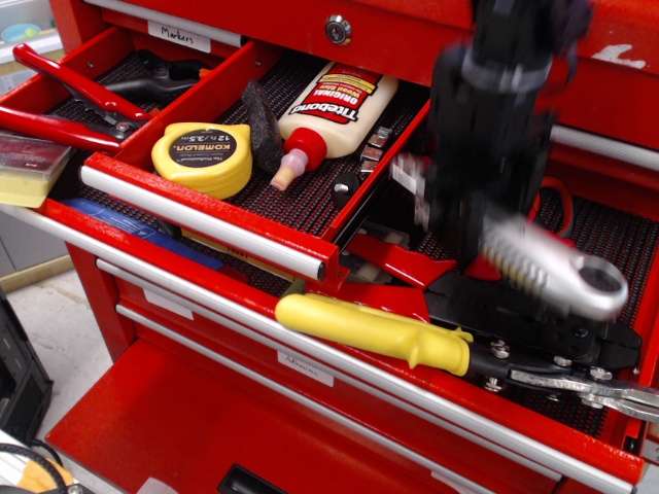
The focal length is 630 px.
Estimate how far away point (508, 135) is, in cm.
30.4
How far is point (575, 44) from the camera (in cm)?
28.3
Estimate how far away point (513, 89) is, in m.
0.28
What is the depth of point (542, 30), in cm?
27.0
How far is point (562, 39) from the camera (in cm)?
27.1
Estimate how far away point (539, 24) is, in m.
0.27
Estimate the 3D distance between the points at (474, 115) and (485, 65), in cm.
2.6
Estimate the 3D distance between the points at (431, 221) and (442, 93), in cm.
6.5
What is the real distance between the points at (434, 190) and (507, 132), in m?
0.05
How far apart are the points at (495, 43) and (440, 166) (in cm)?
6.3
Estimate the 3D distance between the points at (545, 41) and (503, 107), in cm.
3.3
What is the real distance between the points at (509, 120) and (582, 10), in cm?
5.5
